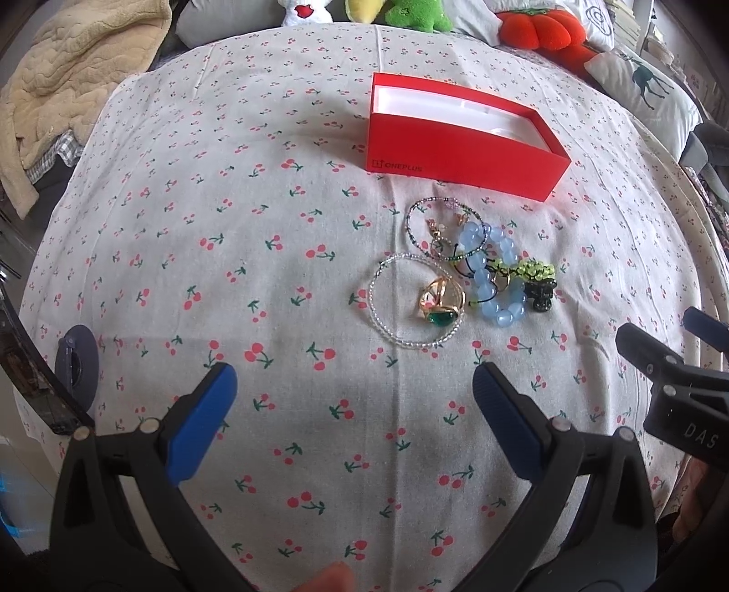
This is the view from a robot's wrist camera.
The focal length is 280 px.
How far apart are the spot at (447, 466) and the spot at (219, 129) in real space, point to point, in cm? Somewhere around 35.6cm.
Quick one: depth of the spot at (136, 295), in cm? I'd estimate 16.3cm.
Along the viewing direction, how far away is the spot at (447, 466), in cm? Around 11.5cm.
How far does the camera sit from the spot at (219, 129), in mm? 249mm.
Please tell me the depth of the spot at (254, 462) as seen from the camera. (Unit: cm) I'd say 11.6cm.
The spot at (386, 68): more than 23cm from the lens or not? Yes
